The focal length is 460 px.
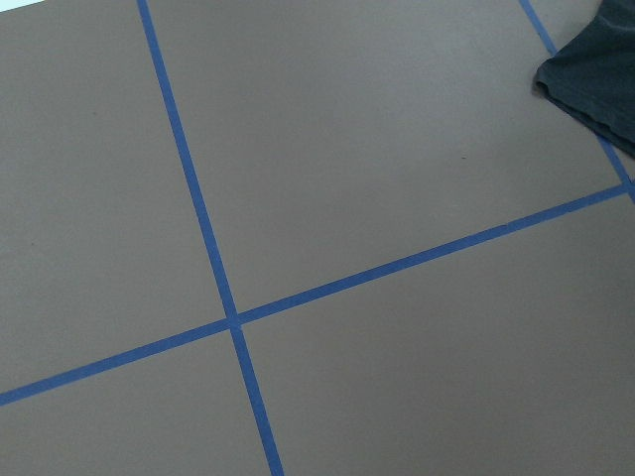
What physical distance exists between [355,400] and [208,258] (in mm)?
179

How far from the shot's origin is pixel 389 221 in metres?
0.433

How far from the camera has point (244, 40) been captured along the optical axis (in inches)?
19.16

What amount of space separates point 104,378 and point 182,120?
0.820 ft

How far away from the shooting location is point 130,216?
1.410 feet

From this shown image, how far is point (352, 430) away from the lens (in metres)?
0.382

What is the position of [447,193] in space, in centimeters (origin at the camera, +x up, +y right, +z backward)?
(4.5, 12.5, -44.3)

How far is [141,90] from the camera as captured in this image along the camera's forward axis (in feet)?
1.532

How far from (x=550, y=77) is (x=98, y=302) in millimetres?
493

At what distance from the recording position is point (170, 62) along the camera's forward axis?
477 mm

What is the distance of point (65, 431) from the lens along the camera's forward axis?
14.85 inches

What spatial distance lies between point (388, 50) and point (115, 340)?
0.391 metres

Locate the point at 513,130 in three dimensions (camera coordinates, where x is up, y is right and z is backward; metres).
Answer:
(0.111, 0.196, -0.464)

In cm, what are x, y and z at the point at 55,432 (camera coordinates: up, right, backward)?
(-15.8, -21.6, -37.7)

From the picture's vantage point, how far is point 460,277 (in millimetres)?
420

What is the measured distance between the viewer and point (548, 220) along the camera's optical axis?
437 millimetres

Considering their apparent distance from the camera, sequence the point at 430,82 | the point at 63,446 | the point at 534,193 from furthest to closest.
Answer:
the point at 430,82 → the point at 534,193 → the point at 63,446

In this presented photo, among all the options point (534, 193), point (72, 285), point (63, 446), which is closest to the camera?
point (63, 446)

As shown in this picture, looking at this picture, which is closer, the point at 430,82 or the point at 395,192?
the point at 395,192

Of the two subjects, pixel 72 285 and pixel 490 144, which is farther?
pixel 490 144

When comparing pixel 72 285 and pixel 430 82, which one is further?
pixel 430 82

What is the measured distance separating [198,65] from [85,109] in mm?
121

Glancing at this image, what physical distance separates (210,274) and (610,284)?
364mm
